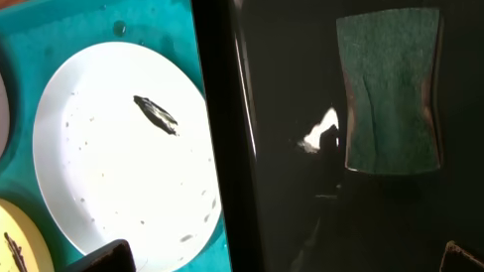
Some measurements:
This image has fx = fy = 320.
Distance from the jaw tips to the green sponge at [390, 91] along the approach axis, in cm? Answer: 10.8 cm
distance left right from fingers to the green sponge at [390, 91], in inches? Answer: Right: 2.3 in
